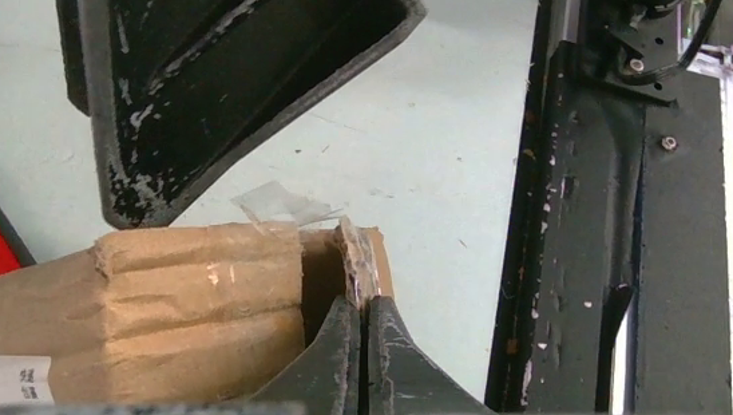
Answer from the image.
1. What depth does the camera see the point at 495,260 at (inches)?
I'd say 12.8 in.
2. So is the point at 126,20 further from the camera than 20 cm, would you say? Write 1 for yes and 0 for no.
0
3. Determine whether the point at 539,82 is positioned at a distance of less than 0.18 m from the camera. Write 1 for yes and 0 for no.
0
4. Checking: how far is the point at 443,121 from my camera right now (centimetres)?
Approximately 35.8 cm.
